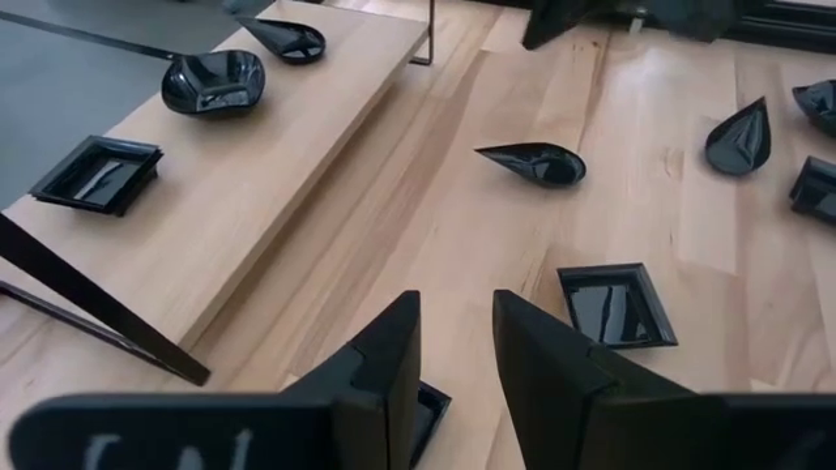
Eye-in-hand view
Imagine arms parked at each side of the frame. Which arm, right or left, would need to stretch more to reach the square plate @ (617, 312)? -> Left
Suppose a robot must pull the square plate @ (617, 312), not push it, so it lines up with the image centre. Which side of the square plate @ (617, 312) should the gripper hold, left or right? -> Left
